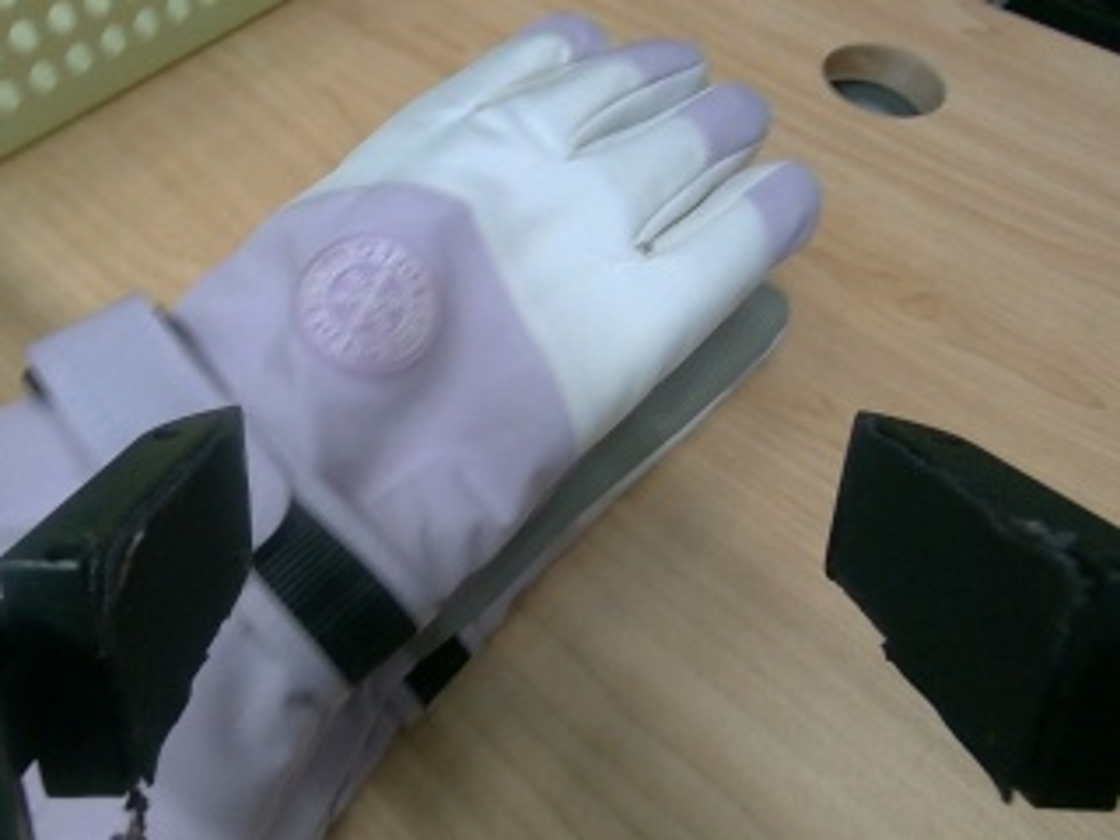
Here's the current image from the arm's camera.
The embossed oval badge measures 3 centimetres across.
